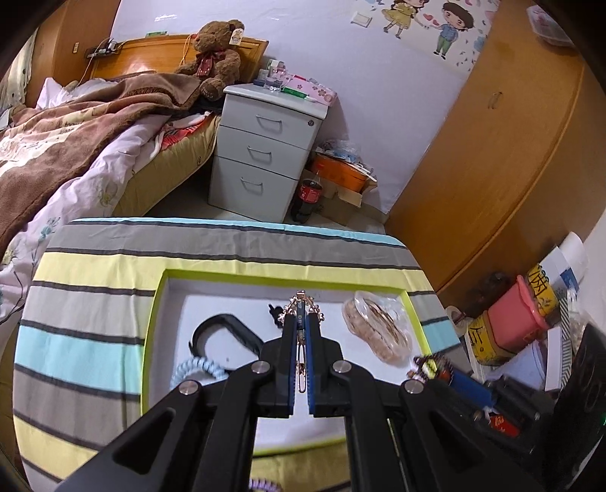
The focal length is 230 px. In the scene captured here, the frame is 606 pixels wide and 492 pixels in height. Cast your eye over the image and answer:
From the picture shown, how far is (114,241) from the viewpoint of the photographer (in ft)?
0.70

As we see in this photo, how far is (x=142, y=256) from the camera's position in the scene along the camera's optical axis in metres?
0.22

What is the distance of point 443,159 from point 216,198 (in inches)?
44.40

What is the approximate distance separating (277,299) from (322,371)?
17.0 centimetres

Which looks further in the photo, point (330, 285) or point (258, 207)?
point (258, 207)

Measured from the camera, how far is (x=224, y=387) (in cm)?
6.8

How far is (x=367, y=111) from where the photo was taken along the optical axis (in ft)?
3.46

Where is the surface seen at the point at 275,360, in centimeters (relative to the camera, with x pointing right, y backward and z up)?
(-1.0, -8.6, -3.9)

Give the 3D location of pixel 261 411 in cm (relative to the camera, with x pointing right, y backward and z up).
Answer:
(-1.3, -6.7, -5.1)

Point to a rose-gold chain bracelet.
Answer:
[301,295]

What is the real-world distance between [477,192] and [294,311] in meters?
0.85

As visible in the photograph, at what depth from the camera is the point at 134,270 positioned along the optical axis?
0.20 meters

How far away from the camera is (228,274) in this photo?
208 mm

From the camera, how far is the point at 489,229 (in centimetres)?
54.8

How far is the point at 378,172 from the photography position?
1.29 m

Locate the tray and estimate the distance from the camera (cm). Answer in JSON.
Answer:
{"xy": [212, 298], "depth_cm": 21.9}

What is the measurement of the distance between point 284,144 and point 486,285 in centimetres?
93.6

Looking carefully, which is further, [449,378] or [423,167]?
[423,167]

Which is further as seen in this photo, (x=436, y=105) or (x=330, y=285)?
(x=436, y=105)
